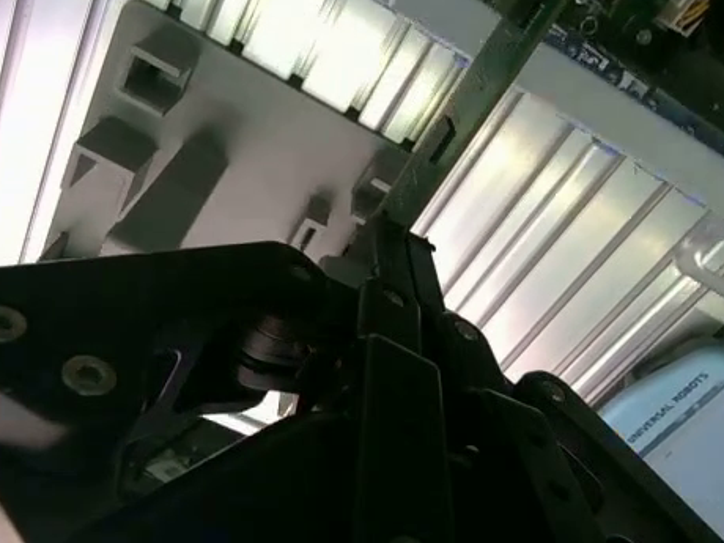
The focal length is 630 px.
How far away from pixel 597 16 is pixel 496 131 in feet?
0.279

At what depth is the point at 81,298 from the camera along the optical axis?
0.083m

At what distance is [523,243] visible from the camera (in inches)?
17.02

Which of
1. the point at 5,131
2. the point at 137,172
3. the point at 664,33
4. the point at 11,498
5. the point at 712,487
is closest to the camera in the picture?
the point at 11,498

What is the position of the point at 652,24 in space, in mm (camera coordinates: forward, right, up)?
(336, 155, 132)

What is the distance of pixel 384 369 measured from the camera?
9.4 cm

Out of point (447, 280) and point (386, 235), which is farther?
point (447, 280)

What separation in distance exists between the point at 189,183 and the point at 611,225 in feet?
0.903

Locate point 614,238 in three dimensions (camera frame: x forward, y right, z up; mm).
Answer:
(427, 172, 22)

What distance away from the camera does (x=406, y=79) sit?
376 mm

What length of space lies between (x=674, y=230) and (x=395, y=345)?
382 millimetres

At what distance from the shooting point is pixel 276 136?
0.393 m

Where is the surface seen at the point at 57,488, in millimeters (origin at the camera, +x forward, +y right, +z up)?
(69, -34, -24)

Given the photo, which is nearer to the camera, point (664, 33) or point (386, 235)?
point (386, 235)

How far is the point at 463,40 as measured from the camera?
0.660 feet

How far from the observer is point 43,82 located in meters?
0.386

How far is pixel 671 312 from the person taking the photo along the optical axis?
456 millimetres

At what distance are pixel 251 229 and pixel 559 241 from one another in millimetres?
211

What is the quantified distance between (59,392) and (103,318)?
0.049 ft

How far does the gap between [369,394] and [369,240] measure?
75mm

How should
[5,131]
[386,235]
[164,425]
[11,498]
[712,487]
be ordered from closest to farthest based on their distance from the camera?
[11,498]
[164,425]
[386,235]
[5,131]
[712,487]

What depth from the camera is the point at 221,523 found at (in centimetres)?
6.6

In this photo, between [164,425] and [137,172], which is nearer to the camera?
[164,425]
